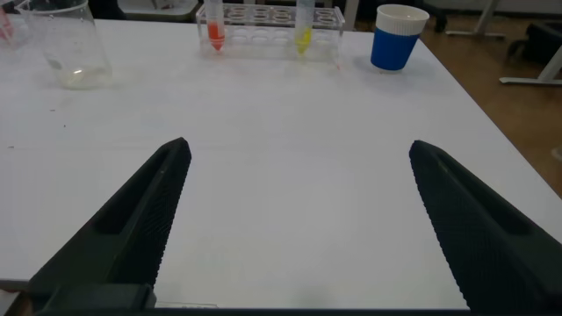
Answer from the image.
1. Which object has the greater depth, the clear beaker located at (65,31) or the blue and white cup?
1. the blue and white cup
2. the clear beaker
1
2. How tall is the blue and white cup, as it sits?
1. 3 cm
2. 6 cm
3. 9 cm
3
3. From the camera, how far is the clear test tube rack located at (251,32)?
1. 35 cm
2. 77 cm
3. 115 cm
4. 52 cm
4
